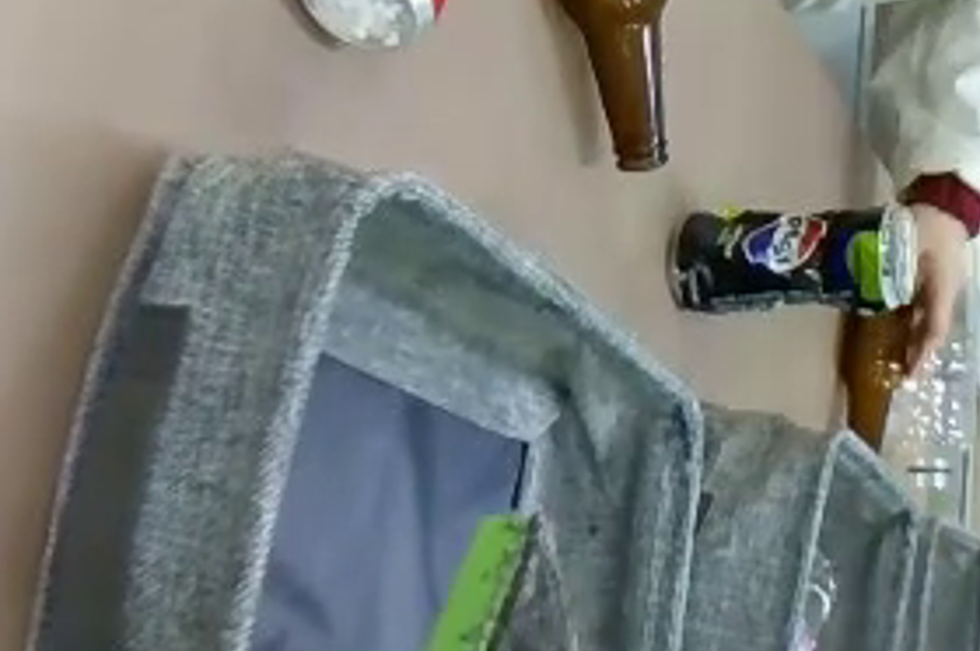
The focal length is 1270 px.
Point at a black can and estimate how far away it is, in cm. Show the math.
Location: (736, 260)
Opposite edges: (670, 260), (915, 260)
Size in pixels = 915 - 670 = 245 px
Real size: about 13.6 cm
Distance from the camera = focal length * real size / size in pixels = 1270 * 13.6 / 245 = 70.5 cm
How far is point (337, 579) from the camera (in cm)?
42.5
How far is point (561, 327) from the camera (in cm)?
46.0
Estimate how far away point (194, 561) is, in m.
0.29
